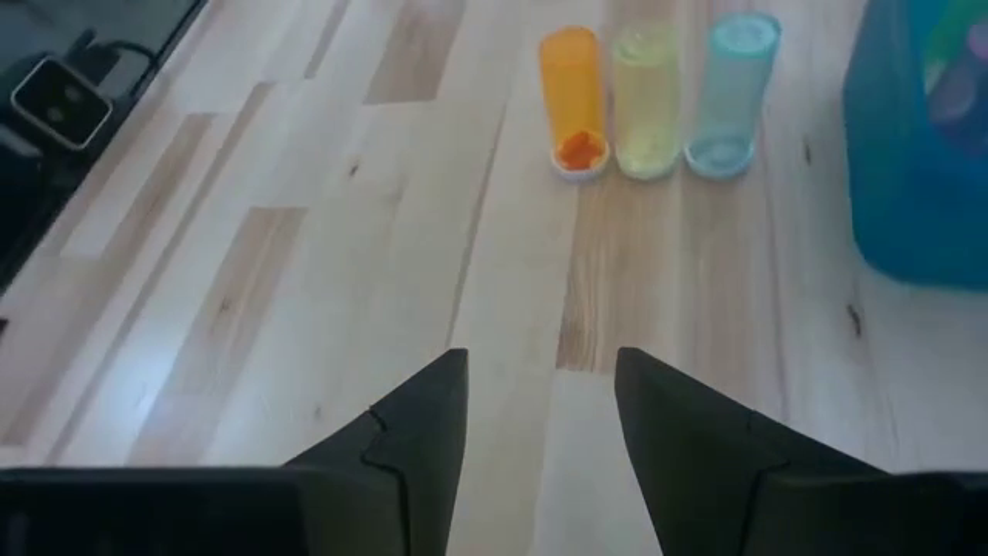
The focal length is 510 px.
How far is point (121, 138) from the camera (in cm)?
33.4
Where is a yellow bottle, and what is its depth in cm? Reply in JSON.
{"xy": [646, 105], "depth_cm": 19.2}
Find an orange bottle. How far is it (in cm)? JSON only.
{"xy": [575, 101], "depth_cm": 19.6}
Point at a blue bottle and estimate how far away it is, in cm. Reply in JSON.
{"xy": [734, 93], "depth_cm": 17.9}
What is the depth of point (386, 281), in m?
0.23
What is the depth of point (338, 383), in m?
0.21
